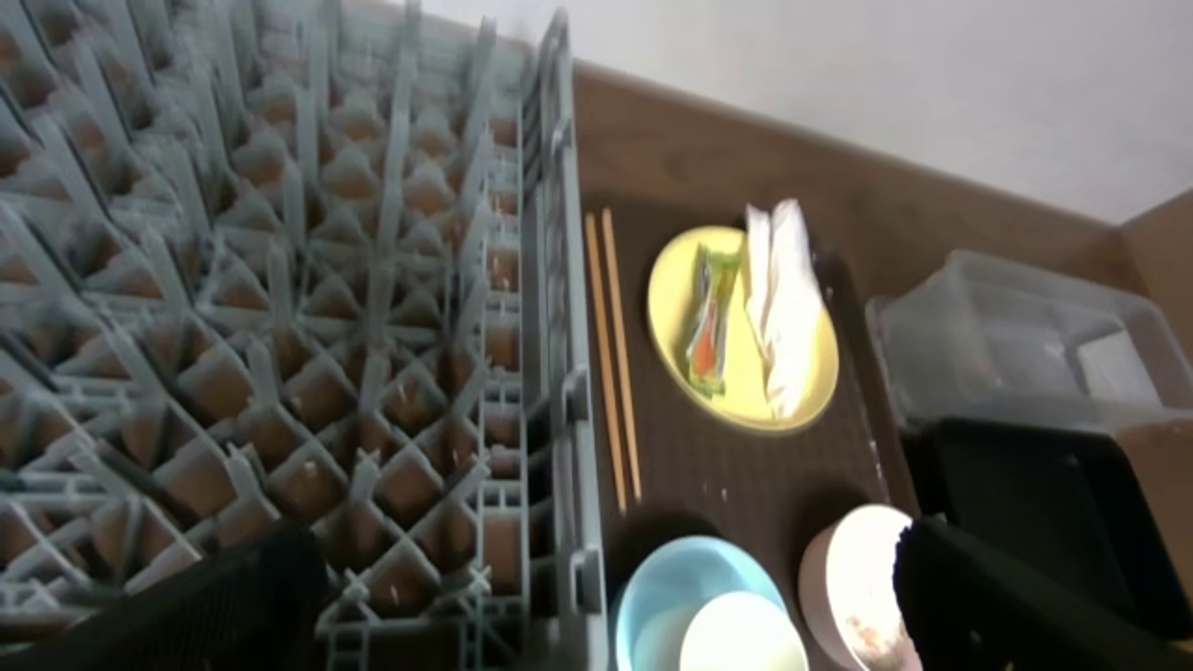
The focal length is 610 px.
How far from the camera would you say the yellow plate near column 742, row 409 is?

486mm.

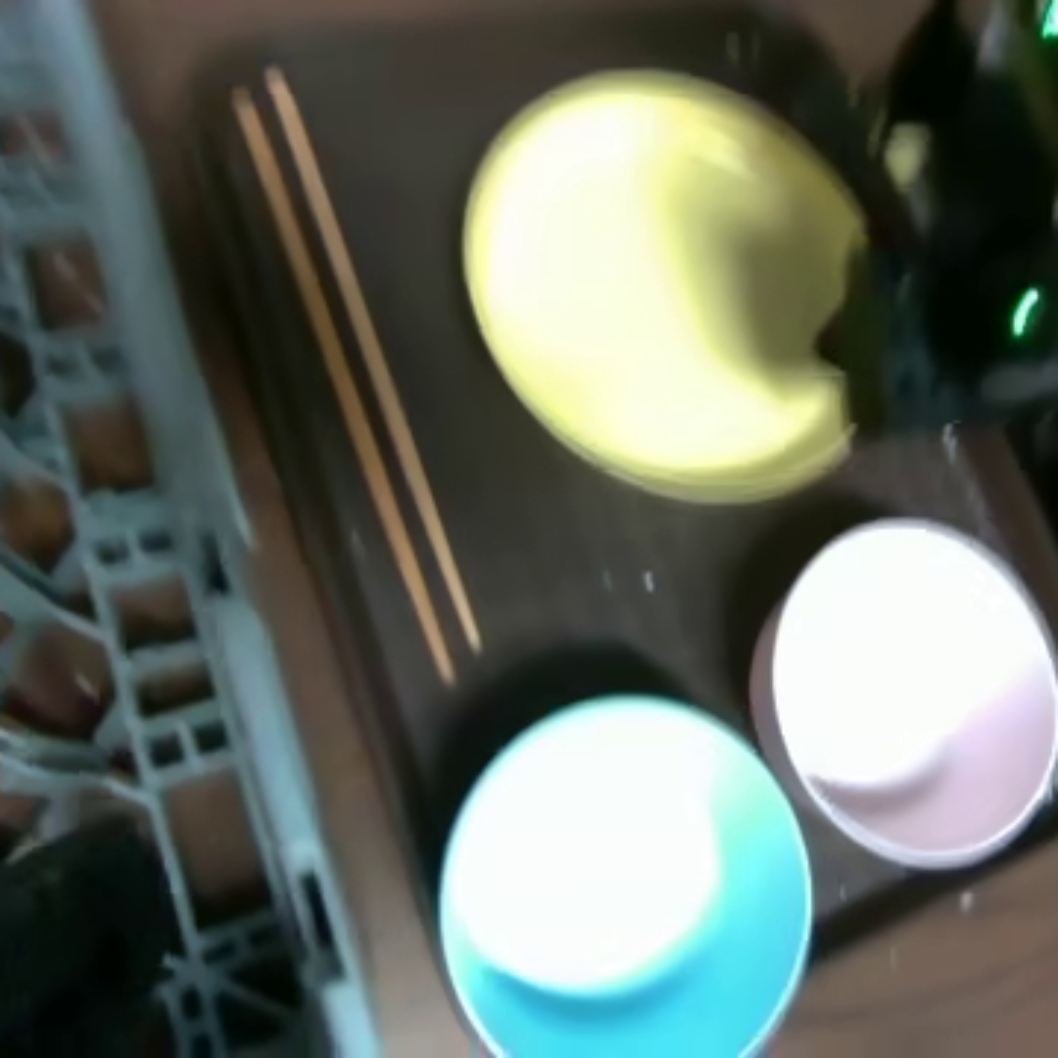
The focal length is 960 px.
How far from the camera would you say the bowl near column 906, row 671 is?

385mm.

